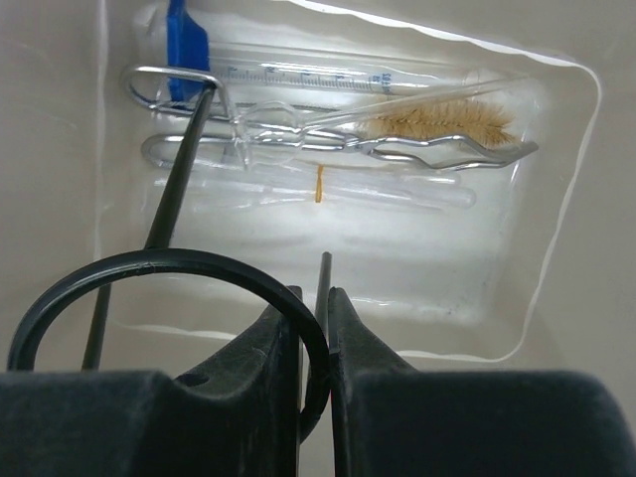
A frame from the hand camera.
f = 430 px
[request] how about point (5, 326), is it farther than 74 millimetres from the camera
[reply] yes
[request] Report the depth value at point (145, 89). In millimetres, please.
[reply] approx. 232 millimetres
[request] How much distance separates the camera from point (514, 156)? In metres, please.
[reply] approx. 0.272 metres
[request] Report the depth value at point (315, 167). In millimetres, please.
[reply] approx. 262 millimetres
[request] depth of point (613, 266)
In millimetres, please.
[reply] approx. 227 millimetres
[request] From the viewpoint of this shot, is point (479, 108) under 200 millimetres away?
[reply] no
